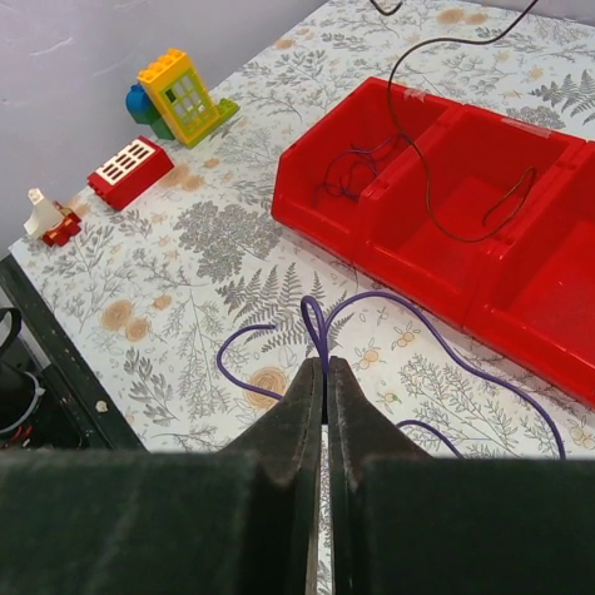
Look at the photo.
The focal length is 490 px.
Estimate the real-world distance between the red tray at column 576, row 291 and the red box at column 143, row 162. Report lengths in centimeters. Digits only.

53.7

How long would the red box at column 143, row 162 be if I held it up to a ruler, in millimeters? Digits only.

99

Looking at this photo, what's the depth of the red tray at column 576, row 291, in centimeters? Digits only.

41.2

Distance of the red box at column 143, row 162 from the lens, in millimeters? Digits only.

641

